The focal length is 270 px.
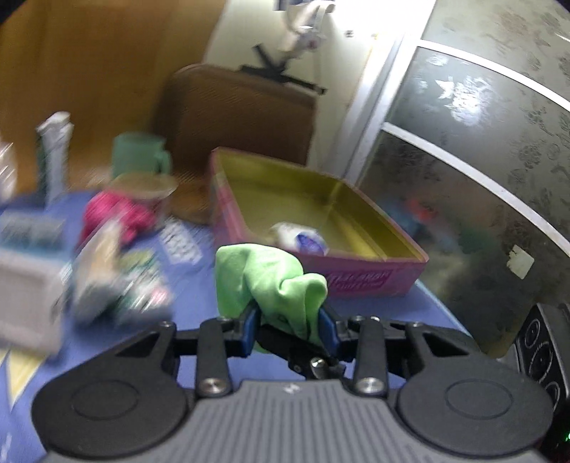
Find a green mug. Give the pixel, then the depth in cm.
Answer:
[139,157], 32.0 cm

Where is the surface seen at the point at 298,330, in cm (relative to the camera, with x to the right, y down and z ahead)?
(0.3, 4.4, 13.0)

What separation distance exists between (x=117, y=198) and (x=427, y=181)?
604 mm

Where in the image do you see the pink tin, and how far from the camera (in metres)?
(362,276), 0.306 metres

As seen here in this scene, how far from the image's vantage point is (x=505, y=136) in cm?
39.0

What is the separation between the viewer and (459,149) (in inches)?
18.91

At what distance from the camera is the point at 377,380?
2.41 inches

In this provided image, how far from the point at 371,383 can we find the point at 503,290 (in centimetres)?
57.6

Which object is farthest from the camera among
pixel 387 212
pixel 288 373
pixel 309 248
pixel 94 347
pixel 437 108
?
pixel 387 212

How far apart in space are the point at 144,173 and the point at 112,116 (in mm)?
149

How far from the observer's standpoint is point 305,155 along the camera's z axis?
612 millimetres

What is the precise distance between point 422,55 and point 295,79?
1.173 ft

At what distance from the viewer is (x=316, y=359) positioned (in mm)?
131

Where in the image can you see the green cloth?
(271, 285)

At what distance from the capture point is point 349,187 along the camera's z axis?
559 millimetres

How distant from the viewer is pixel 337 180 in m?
0.576

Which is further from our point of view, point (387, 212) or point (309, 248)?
point (387, 212)

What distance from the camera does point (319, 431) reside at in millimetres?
45

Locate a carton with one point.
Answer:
(53,157)

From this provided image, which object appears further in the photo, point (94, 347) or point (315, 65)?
point (315, 65)

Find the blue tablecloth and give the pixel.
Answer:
(200,271)

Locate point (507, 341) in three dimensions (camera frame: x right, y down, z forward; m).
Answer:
(0.485, 0.220, 0.419)
